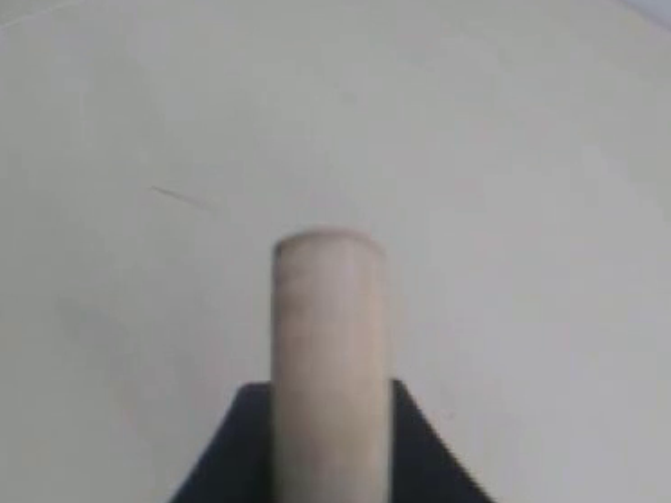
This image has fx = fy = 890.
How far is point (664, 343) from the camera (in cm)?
41.8
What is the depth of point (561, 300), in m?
0.452
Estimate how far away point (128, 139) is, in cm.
66.1
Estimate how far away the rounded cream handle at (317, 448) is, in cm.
9.0
